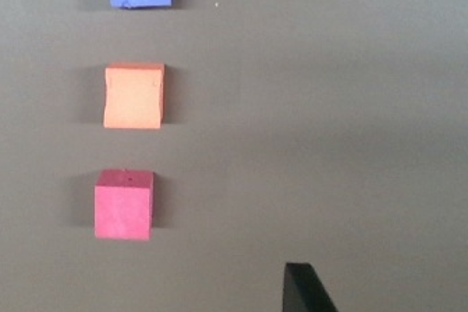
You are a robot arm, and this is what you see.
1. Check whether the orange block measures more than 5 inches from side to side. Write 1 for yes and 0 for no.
0
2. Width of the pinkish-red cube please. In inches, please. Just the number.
2.4
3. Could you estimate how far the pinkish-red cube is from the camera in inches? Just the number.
22.8
